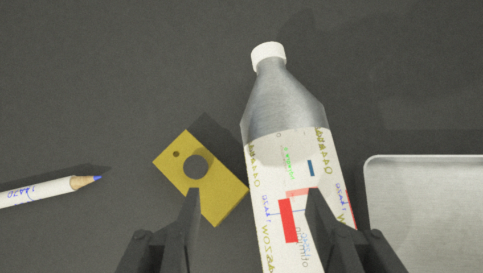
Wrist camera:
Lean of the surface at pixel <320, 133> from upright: 53°
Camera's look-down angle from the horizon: 73°
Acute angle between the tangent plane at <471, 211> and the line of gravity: 90°
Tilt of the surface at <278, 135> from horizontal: 14°
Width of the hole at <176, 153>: 0.6cm
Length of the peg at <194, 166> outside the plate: 0.6cm
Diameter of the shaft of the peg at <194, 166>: 2.1cm
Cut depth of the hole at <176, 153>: 0.3cm
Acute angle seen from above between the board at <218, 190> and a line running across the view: 43°
